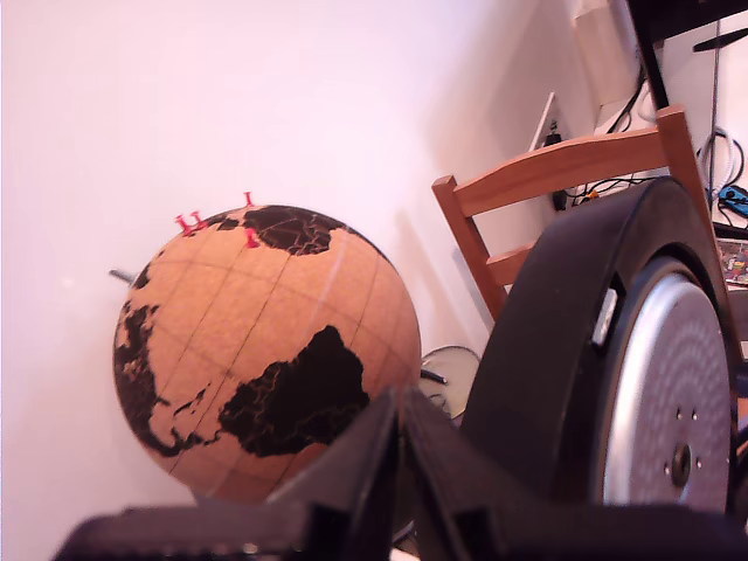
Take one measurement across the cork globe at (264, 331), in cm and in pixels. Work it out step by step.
True size ≈ 21.6 cm
Endpoints: (134, 435), (373, 246)
Size in the image = sqrt((373 - 134)^2 + (435 - 246)^2) = 305 px
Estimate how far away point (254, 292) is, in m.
0.345
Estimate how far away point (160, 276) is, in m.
0.362
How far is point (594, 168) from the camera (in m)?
0.731
